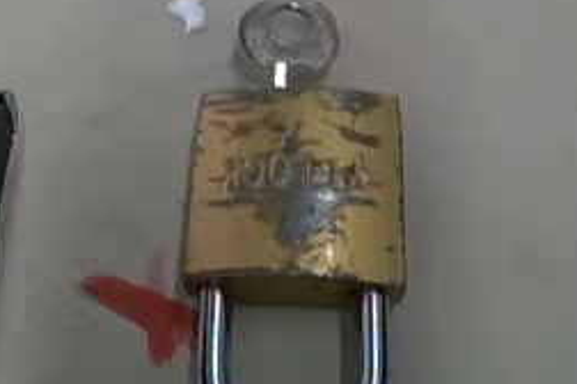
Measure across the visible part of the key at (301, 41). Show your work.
Real size ≈ 1.3 cm
Opposite edges: (239, 41), (337, 41)
Apparent size = 337 - 239 = 98 px
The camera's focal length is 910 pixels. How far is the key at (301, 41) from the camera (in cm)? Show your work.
Depth = focal length * real size / apparent size = 910 * 1.3 / 98 = 12.1 cm
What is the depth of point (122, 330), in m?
0.100
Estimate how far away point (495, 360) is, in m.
0.096
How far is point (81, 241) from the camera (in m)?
0.106
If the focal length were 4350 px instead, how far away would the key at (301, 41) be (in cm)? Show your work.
Depth = focal length * real size / apparent size = 4350 * 1.3 / 98 = 57.7 cm
